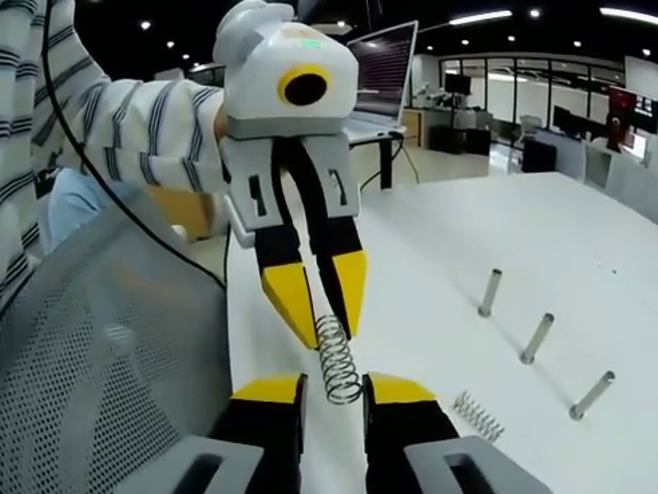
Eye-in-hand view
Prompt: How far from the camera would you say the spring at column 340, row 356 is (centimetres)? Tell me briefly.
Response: The distance from the camera to the spring at column 340, row 356 is 13.2 centimetres.

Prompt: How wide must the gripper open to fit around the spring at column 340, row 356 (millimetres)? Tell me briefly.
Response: The spring at column 340, row 356 is roughly 17 millimetres across.

